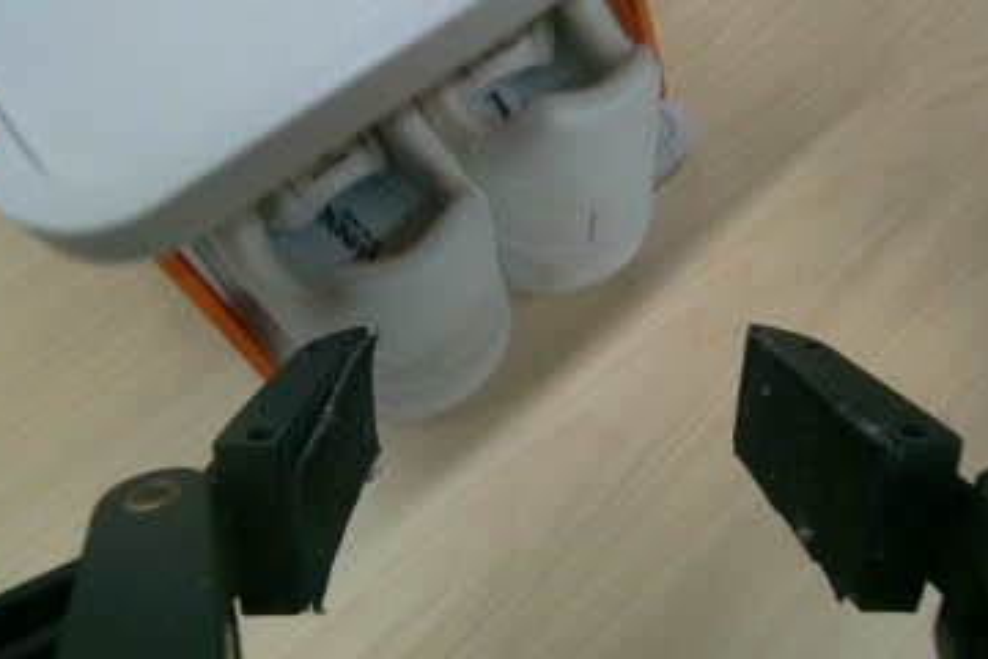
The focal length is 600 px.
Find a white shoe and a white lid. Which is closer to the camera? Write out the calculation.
White shoe: pixel (363, 248), depth ~ 22.9 cm
White lid: pixel (157, 105), depth ~ 11.1 cm
Comparison: 11.1 < 22.9
Closer to the camera: white lid
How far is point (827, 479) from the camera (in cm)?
7.8
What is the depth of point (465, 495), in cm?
25.2
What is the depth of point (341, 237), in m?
0.23
